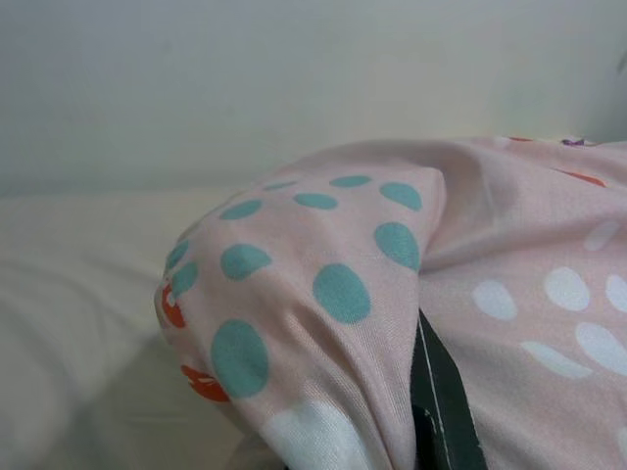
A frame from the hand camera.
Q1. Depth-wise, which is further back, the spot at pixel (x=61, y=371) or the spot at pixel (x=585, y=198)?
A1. spot at pixel (x=61, y=371)

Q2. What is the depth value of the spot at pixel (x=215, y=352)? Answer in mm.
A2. 75

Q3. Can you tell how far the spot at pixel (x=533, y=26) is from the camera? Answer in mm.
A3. 933

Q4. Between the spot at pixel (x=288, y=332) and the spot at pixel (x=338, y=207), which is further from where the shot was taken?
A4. spot at pixel (x=338, y=207)

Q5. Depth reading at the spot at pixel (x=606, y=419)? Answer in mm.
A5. 86

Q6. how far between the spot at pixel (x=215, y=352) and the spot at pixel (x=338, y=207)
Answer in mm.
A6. 49

